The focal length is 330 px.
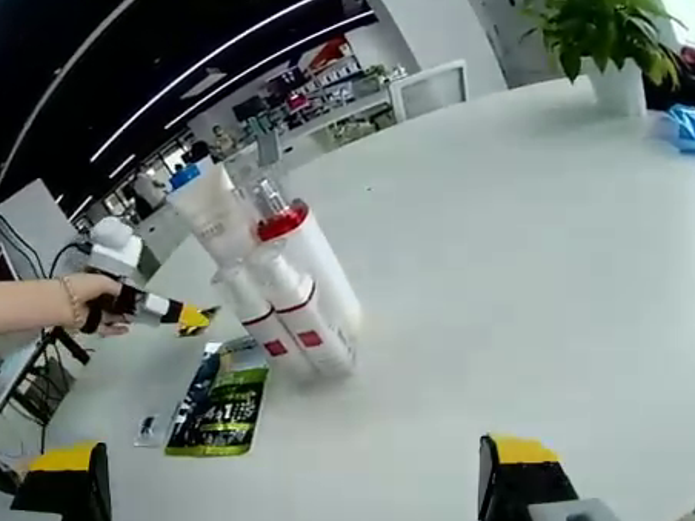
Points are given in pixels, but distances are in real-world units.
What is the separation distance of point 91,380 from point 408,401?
24.68 inches

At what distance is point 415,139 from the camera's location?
0.792 meters

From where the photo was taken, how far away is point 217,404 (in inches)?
10.77

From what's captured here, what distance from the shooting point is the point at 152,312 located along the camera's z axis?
340 mm

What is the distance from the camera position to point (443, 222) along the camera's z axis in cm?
39.1

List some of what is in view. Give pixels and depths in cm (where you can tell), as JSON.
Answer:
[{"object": "small packet", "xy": [149, 428], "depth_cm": 28.3}, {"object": "potted plant", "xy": [603, 16]}]

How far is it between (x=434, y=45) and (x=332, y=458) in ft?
9.112

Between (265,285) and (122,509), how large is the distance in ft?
0.903

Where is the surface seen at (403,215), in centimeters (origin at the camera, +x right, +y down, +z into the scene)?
(8.0, -6.3, 45.1)

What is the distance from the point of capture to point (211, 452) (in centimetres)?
22.5

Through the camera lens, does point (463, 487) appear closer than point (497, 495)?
No

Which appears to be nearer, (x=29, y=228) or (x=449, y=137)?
(x=449, y=137)

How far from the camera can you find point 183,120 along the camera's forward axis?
4.777 meters

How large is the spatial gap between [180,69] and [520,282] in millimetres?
5267

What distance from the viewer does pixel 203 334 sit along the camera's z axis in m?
0.415

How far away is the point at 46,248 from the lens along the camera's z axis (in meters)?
2.932

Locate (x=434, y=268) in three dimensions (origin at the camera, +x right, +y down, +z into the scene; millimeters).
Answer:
(89, 6, 322)

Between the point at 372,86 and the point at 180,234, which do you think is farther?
the point at 372,86
